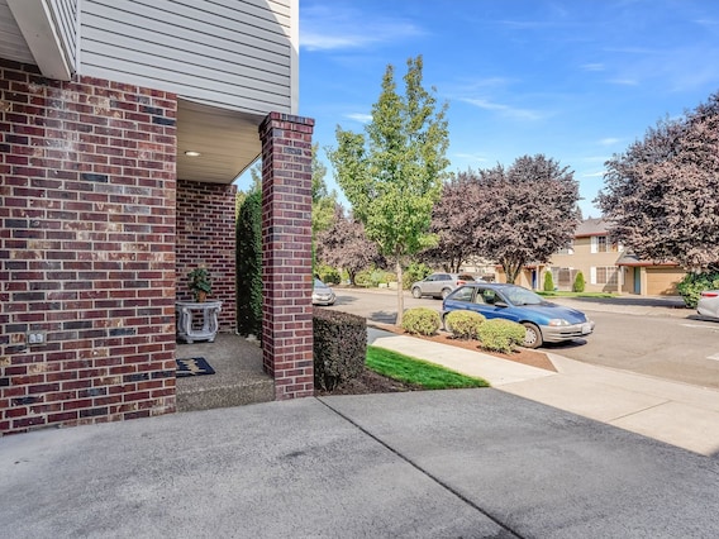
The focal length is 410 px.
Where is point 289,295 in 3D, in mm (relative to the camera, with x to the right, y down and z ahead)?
(-759, 279, 4392)

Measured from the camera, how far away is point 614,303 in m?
21.3

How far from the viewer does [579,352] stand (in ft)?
29.5

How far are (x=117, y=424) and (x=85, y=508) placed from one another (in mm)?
1343

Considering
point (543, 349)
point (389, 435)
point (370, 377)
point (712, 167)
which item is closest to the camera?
point (389, 435)

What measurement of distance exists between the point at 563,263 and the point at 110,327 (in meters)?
39.4

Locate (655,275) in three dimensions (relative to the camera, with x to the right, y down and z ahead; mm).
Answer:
(21152, 414, 30580)

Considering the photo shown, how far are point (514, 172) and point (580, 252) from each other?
14.8 meters

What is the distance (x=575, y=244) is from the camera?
36679mm

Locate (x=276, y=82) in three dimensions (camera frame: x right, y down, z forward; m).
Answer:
(-0.92, -2.06, 4.52)

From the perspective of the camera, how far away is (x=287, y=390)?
4396 mm

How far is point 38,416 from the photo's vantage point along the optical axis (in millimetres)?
3273

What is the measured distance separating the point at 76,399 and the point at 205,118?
313cm

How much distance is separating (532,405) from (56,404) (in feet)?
15.4

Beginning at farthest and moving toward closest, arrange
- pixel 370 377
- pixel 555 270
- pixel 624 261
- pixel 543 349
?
pixel 555 270
pixel 624 261
pixel 543 349
pixel 370 377

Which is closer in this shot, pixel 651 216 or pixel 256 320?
pixel 256 320

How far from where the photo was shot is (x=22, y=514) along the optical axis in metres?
2.19

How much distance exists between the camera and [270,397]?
14.2ft

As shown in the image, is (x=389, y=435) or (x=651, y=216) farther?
(x=651, y=216)

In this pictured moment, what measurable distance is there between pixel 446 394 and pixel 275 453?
8.48 feet

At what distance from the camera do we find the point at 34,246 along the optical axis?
3.27 meters

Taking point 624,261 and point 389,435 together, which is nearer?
point 389,435

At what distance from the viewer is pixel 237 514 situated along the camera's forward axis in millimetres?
2259
